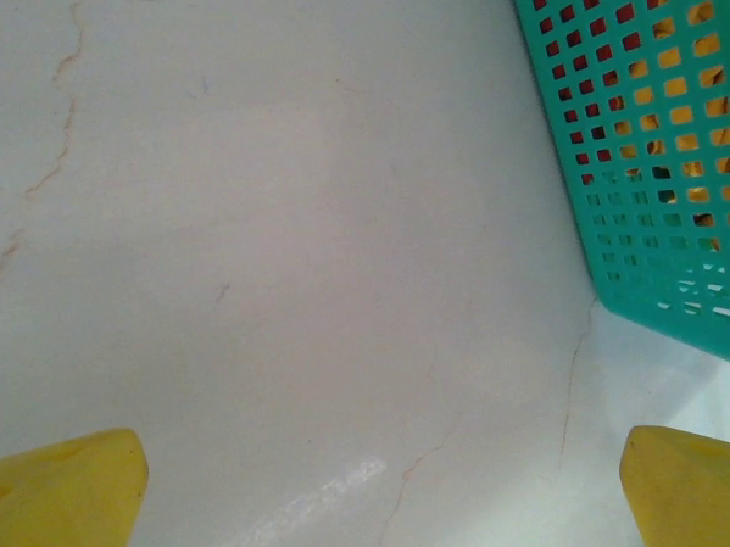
[request] How much is the distance from the spot at (x=60, y=366) to the spot at (x=256, y=286) in centimeters?
[reply] 6.3 centimeters
[request] How much is the distance from the spot at (x=6, y=262) to the spot at (x=284, y=11) in centimeters?
[reply] 12.1 centimeters
[request] How much is the distance from the spot at (x=46, y=317) to the spot at (x=667, y=119) in centimeters?
[reply] 22.3 centimeters
[request] Give me the range from the camera to the spot at (x=6, y=262). Use centimeters.
[reply] 13.4 centimeters
[request] I need to know which of the spot at (x=438, y=517) and the spot at (x=60, y=366) is farther from the camera.
[reply] the spot at (x=438, y=517)
[request] The spot at (x=256, y=286) — depth in centimeters?
[reply] 16.9 centimeters
[request] Looking at this photo, what's the depth of the spot at (x=46, y=317) in centimeters?
[reply] 13.8 centimeters
[request] Give me the range from the camera to the spot at (x=667, y=119). Use centimeters.
[reply] 17.9 centimeters
